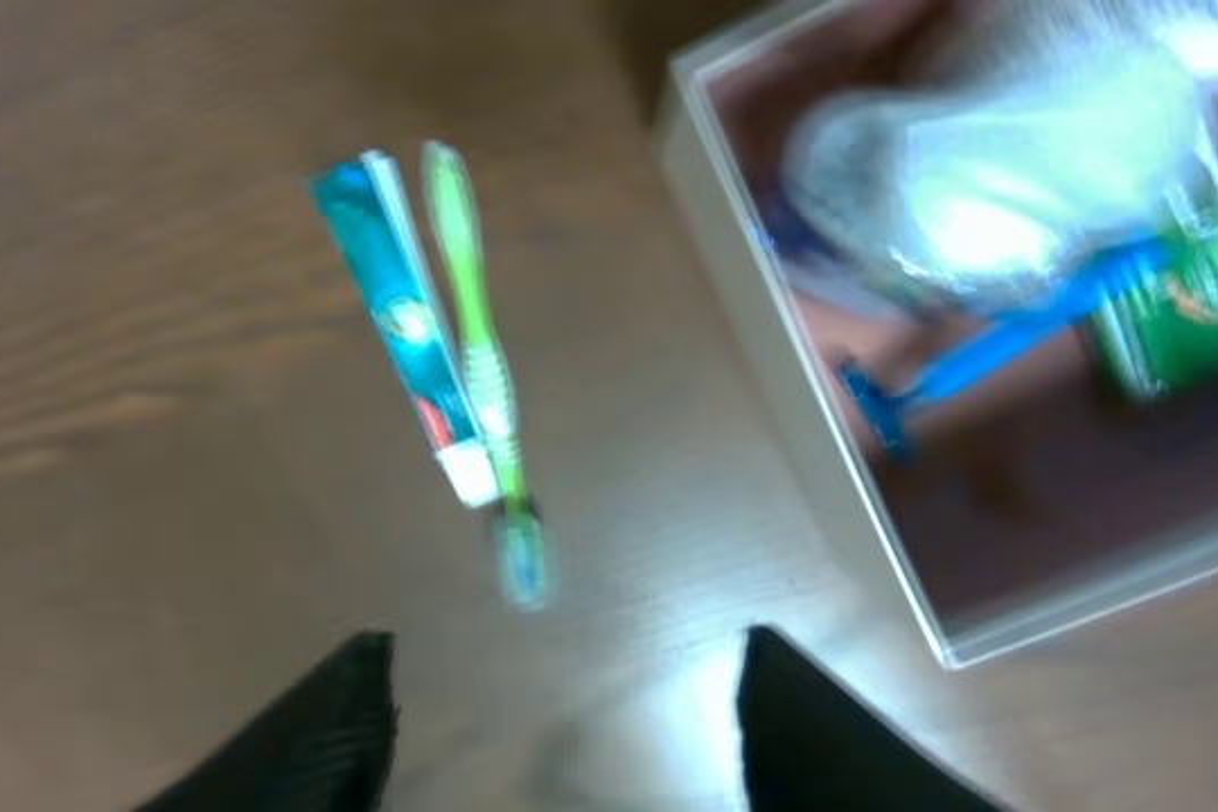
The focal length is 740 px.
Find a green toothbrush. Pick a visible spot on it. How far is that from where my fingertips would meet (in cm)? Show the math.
Where the fingertips would meet: pixel (541, 665), depth ≈ 9.5 cm
Green toothbrush: pixel (526, 567), depth ≈ 31.4 cm
Forward = object depth − fingertip depth = 31.4 − 9.5 = 21.9 cm
Right of the fingertips ≈ -0.9 cm
Down from the fingertips ≈ 3.5 cm
Distance = √(forward² + right² + down²) = √(21.9² + (-0.9)² + 3.5²) = 22.2 cm
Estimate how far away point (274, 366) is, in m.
0.312
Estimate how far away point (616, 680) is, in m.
0.318
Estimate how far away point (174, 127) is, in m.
0.305
